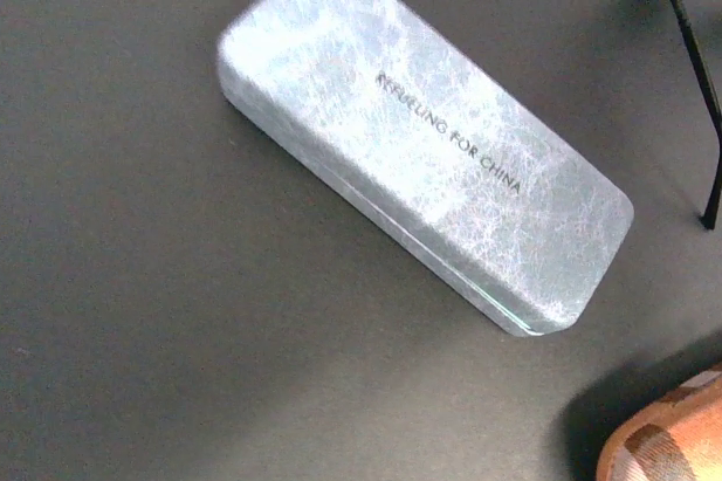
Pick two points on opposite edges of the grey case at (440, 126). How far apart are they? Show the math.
Physical span ≈ 7.1 cm
Edge pixels: (367, 215), (485, 73)
Span in the image = √((485 − 367)² + (215 − 73)²) = 185 px
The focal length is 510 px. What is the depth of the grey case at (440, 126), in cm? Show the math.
Distance from the camera = focal length × physical span / span in the image = 510 × 7.1 / 185 = 19.6 cm
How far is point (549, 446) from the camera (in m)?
0.211
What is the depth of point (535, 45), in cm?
24.8
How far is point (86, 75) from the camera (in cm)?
18.7
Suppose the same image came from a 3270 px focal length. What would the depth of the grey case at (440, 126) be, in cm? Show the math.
Distance from the camera = focal length × physical span / span in the image = 3270 × 7.1 / 185 = 125.5 cm
